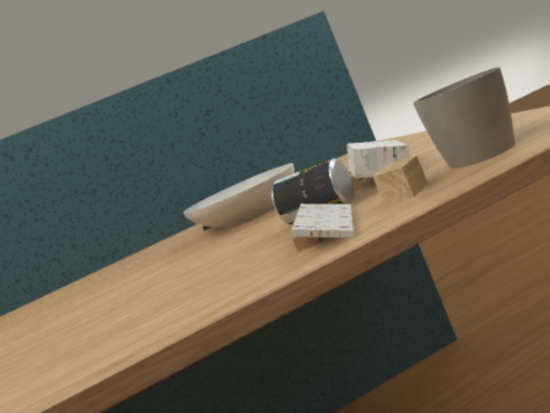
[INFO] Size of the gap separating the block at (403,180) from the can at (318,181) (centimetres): 7.5
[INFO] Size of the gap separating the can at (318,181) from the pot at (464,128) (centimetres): 13.1
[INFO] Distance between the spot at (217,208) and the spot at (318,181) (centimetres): 29.8
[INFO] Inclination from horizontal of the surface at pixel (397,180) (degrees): 90
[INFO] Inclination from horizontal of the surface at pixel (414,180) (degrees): 90
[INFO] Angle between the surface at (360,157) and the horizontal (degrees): 90
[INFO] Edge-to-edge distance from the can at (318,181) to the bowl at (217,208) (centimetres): 14.8
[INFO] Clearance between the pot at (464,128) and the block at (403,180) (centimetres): 4.2
